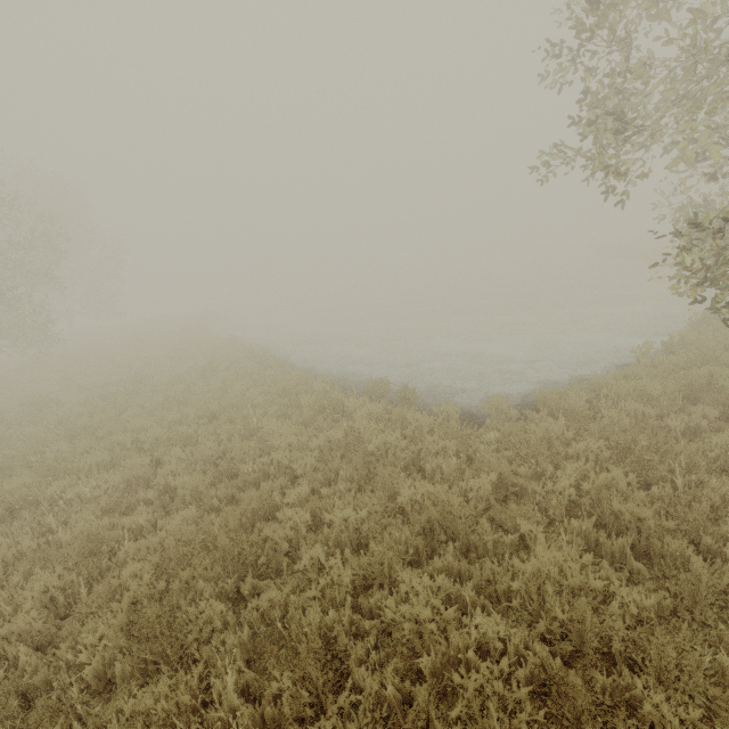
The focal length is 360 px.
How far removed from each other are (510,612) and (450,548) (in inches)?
32.4

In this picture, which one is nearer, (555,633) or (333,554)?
(555,633)

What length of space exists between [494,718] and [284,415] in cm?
655

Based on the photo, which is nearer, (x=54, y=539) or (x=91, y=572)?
(x=91, y=572)

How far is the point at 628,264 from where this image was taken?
29844 millimetres

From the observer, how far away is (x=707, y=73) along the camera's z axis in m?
6.18

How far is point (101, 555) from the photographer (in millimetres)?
4633

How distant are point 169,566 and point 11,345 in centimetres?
2272

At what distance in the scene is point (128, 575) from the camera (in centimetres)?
416

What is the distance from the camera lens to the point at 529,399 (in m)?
8.20

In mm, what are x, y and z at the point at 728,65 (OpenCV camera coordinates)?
(6006, -4935, 6016)

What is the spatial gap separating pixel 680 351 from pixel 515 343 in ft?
17.3

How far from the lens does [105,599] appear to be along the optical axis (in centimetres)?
398

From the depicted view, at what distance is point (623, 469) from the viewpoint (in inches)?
191

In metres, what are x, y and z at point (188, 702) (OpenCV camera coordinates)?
(-1.37, 2.63, 2.83)

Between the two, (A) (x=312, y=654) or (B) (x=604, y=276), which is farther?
(B) (x=604, y=276)

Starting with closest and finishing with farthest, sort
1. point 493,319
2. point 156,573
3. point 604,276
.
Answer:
point 156,573, point 493,319, point 604,276

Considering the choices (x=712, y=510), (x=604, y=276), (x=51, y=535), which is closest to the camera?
(x=712, y=510)

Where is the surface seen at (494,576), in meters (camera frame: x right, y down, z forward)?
(1.42, 2.32, 3.98)

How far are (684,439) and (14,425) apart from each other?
16501 millimetres

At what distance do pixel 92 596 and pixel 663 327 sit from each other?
51.7ft

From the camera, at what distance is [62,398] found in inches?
508
